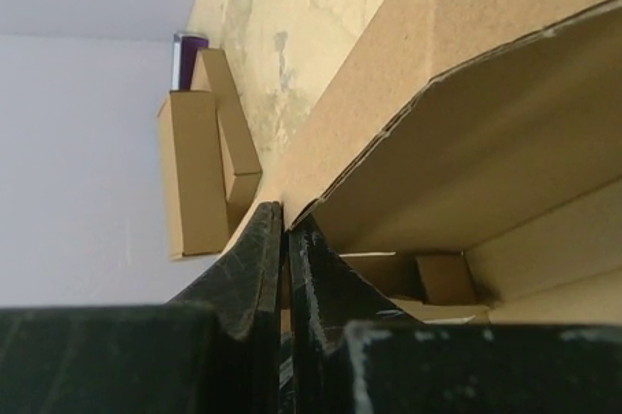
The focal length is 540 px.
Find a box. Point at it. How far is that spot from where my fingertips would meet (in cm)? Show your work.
Where the fingertips would meet: at (286, 218), depth ≈ 14.9 cm
Box: at (188, 114), depth ≈ 59.2 cm
Ahead = object depth - fingertip depth = 59.2 - 14.9 = 44.3 cm
Right of the fingertips ≈ -11.2 cm
Down from the fingertips ≈ -6.1 cm
Total distance = √(ahead² + right² + down²) = √(44.3² + (-11.2)² + (-6.1)²) = 46.1 cm
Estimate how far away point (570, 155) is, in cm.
17.1
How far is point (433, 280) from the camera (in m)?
0.252
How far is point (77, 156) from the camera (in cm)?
78.5
